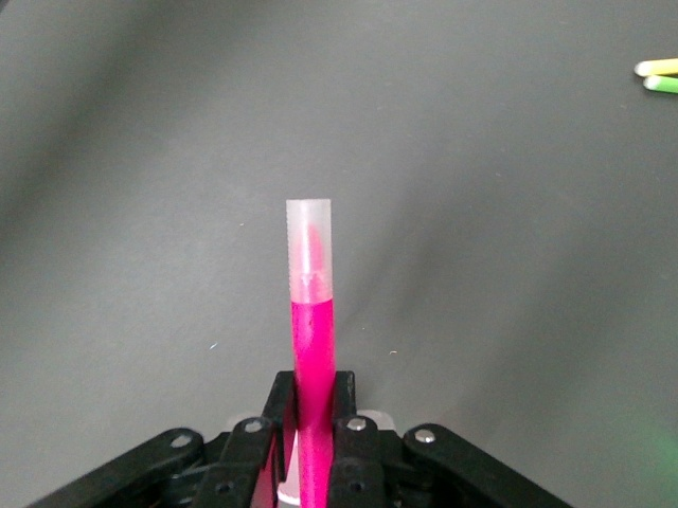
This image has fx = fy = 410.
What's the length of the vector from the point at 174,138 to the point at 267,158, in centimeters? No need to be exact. 10
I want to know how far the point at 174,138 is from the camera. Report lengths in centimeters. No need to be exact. 44
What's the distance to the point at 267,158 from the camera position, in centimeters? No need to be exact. 45
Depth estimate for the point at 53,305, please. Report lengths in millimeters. 439
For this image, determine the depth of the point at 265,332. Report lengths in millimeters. 462
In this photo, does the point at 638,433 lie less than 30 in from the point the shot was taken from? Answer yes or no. Yes.
